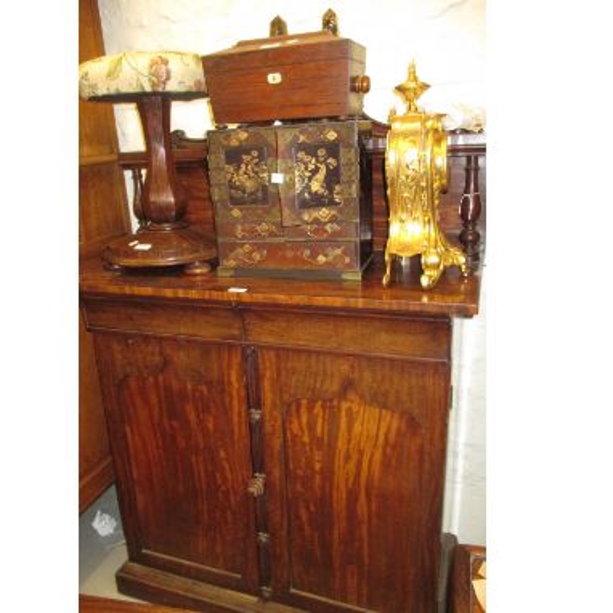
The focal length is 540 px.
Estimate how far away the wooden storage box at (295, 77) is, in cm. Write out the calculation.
Edges: (206, 82), (365, 72)
True size: about 35.0 cm
Size in the image = sqrt((365 - 206)^2 + (82 - 72)^2) = 159 px
Depth = focal length * true size / size in the image = 540 * 35.0 / 159 = 118.9 cm
